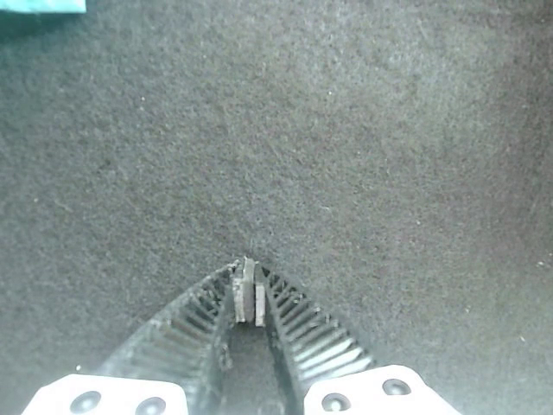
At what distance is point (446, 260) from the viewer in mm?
134

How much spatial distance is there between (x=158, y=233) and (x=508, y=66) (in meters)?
0.129

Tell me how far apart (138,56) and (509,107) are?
4.83 inches

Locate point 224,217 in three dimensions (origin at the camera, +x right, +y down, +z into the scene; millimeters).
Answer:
(-15, 5, 126)

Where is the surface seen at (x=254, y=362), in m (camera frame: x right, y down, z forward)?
(-0.006, 0.053, 0.129)

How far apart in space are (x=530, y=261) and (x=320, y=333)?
8.8 cm

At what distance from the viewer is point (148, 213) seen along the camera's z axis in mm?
124

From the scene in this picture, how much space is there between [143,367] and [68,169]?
0.219 ft

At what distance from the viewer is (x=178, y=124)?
12.3 cm

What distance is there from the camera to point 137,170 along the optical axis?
0.123 m

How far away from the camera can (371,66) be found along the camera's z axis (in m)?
0.128

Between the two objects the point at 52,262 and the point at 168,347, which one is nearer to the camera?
the point at 168,347

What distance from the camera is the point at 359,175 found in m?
0.130

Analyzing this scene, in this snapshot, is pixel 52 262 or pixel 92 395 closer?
pixel 92 395

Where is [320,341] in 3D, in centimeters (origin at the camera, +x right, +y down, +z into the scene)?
(1.2, 3.4, 9.5)

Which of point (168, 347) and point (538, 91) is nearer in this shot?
point (168, 347)

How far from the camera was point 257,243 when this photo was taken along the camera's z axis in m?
0.127

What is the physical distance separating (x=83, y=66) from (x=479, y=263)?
0.470 ft

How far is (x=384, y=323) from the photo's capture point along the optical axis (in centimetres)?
13.2

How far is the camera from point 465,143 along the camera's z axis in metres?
0.132

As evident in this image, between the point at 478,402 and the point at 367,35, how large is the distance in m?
0.132
